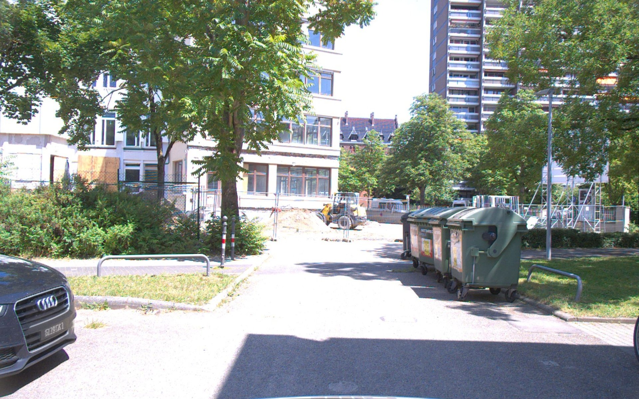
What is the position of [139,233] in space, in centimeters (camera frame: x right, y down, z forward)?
(-469, 90, 1360)

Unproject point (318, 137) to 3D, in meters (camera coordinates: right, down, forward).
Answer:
(-0.55, -4.81, 46.19)

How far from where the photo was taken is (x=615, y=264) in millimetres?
13312

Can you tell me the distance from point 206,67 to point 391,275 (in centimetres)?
625

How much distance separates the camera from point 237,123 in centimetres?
1569

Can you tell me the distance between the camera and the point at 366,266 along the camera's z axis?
44.2 ft

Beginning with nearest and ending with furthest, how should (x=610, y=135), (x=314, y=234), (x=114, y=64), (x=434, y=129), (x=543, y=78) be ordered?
1. (x=114, y=64)
2. (x=543, y=78)
3. (x=610, y=135)
4. (x=314, y=234)
5. (x=434, y=129)

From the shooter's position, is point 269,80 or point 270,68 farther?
point 269,80

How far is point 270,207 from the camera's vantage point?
144 feet

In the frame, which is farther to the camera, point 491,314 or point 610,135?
point 610,135

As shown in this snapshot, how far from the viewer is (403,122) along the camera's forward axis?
5542cm

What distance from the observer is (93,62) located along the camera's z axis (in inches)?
562

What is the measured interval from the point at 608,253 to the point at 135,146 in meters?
38.6

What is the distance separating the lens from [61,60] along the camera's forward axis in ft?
44.2

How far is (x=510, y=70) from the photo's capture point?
16600mm

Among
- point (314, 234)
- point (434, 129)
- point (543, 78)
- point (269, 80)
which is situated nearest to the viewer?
point (269, 80)

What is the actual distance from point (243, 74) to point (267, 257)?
467 centimetres

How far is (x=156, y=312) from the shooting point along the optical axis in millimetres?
6885

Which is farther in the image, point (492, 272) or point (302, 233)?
point (302, 233)

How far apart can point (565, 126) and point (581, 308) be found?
12.5 meters

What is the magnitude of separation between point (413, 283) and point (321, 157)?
3621cm

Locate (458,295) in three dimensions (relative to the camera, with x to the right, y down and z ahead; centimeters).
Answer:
(220, 156, 885)

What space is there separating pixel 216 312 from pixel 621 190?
58.0m
